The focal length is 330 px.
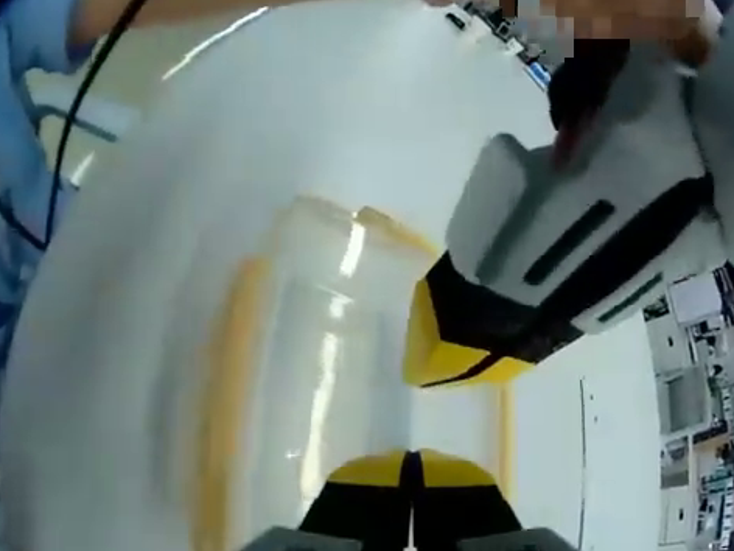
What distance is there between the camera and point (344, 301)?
0.227 m

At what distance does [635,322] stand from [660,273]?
86.5 cm

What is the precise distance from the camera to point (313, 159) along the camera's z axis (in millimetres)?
265

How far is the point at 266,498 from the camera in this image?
14.6 cm

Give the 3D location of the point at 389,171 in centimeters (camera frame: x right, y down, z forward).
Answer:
(2.0, -10.2, 31.0)

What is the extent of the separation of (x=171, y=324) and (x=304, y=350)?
84 millimetres

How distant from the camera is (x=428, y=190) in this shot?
1.091 feet

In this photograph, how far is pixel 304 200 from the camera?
24.4cm

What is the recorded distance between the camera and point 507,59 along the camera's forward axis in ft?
3.438

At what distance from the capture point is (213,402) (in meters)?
0.157

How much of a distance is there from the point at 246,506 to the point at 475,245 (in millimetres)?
175

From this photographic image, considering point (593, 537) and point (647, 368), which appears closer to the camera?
point (593, 537)

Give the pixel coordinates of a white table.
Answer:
(95, 399)

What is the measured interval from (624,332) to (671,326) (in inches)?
67.32

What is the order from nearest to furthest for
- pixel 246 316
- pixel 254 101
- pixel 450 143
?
1. pixel 246 316
2. pixel 254 101
3. pixel 450 143

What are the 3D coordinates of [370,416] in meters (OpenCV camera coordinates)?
(0.001, 0.092, 0.201)

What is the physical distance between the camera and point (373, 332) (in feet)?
0.753

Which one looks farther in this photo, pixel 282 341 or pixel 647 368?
pixel 647 368

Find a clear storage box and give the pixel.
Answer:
[304, 383]
